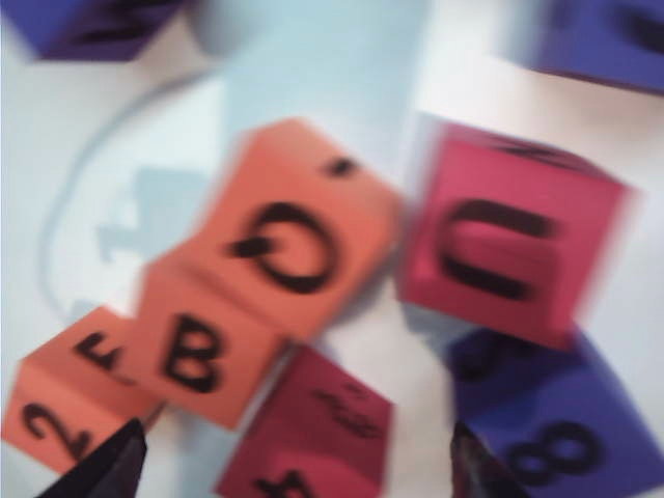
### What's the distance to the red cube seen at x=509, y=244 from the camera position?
13.0 centimeters.

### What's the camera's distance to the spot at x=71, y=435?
19.5 centimeters.

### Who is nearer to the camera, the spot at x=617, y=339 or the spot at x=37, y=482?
The spot at x=617, y=339.

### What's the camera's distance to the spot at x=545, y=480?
15.3 centimeters.

